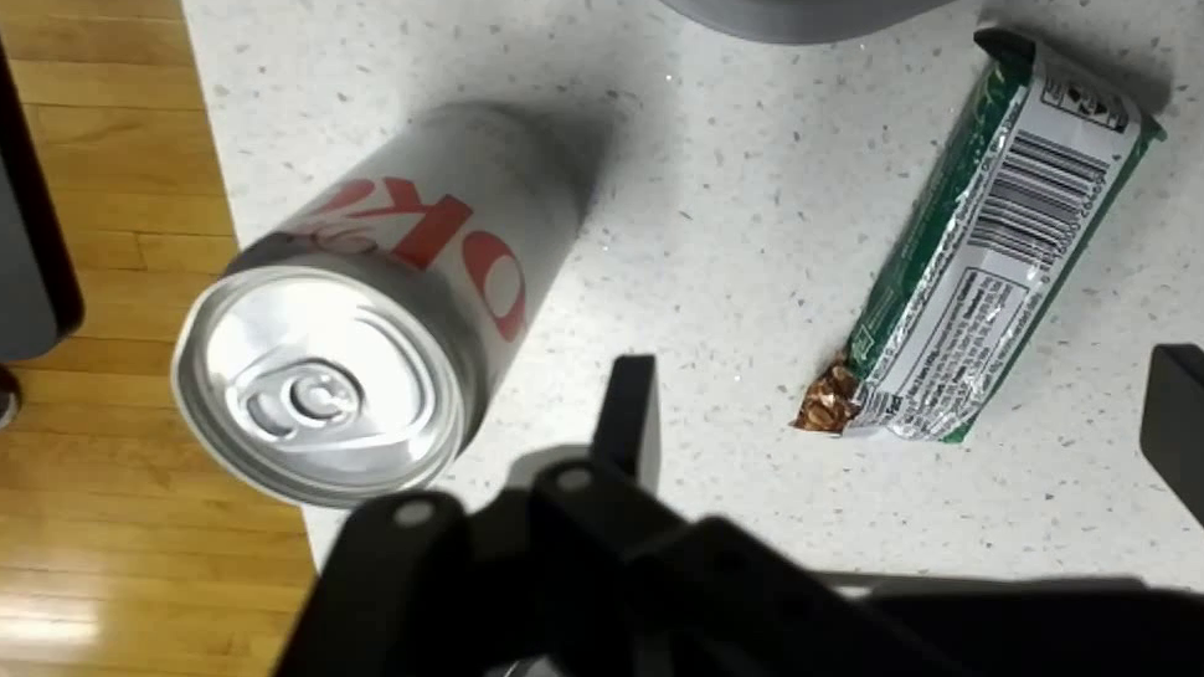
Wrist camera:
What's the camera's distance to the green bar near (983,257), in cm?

23.9 cm

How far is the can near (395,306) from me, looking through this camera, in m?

0.159 m

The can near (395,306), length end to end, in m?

0.113 m

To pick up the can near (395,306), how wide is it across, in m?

0.051 m

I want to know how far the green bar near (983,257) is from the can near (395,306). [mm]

149 mm

